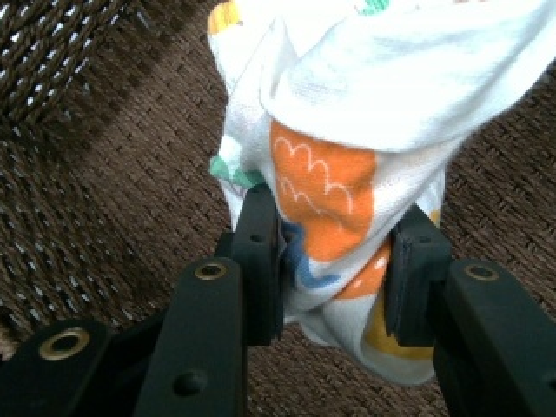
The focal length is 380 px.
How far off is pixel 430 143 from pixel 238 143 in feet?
0.18

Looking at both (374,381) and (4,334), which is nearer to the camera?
(4,334)

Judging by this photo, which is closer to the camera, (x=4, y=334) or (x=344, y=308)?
(x=344, y=308)

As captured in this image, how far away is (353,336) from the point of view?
0.09 meters

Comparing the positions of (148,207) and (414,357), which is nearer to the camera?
(414,357)

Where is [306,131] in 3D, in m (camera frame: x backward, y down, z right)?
(-0.070, -0.014, 0.005)

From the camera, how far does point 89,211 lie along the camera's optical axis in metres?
0.26

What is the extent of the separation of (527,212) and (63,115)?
307mm

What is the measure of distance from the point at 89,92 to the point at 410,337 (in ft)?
0.88

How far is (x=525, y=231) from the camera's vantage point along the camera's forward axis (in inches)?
7.77

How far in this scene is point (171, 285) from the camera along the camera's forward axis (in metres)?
0.26

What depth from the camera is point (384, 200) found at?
0.07 metres

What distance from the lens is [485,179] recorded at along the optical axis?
0.20m

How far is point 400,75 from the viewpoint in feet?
0.20

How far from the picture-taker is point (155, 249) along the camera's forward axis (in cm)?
26.1

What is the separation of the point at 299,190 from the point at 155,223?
201mm

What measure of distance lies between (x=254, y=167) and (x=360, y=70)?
51 millimetres

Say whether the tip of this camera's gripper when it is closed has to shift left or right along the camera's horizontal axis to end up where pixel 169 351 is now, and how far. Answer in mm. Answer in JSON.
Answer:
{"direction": "left", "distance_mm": 31}

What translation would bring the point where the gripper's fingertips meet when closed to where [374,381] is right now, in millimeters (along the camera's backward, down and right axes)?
(-111, 97, 43)

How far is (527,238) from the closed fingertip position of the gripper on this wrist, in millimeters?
148

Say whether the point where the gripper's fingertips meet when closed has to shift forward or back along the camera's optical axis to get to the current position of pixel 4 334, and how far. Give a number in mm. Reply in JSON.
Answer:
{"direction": "forward", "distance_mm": 38}

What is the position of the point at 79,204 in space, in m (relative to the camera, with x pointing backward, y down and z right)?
(-0.253, -0.003, -0.130)

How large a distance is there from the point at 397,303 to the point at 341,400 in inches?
6.86

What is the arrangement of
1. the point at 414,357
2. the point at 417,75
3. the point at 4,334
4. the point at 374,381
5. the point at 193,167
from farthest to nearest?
the point at 193,167
the point at 374,381
the point at 4,334
the point at 414,357
the point at 417,75

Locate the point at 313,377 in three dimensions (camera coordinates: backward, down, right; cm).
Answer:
(-23.3, 10.5, 2.2)

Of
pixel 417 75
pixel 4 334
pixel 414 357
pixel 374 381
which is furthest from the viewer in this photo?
pixel 374 381

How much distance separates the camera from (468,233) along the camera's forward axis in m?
0.21
